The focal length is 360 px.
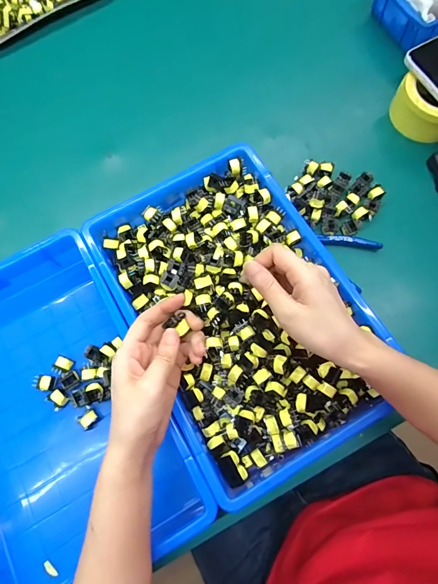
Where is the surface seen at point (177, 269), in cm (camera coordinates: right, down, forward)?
(-5.1, -2.7, 43.7)

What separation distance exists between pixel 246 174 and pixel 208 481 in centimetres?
36.8

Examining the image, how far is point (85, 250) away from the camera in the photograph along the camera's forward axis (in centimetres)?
44.1

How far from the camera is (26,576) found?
0.393m

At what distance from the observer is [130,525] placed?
302 mm

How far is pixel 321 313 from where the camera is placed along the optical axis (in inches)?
12.07

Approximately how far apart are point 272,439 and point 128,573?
17.5 centimetres

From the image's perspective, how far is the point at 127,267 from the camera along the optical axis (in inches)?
17.23

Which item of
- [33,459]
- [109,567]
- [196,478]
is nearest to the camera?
[109,567]

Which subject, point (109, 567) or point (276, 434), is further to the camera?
point (276, 434)

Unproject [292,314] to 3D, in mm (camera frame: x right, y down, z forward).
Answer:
(63, 19, 312)

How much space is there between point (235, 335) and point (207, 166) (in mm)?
227

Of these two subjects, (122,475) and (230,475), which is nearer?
(122,475)

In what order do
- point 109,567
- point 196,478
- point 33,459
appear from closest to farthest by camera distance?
point 109,567 < point 196,478 < point 33,459

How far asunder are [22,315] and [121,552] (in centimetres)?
31.3

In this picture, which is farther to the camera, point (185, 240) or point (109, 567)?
point (185, 240)

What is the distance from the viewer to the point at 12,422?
441 mm

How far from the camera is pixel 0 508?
0.408 metres

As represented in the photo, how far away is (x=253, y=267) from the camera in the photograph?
0.320 meters

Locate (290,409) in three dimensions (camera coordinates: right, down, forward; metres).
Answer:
(0.075, 0.123, 0.379)

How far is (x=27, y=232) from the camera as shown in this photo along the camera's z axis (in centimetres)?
68.6

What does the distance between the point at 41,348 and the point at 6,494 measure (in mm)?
168

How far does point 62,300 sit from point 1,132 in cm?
39.6
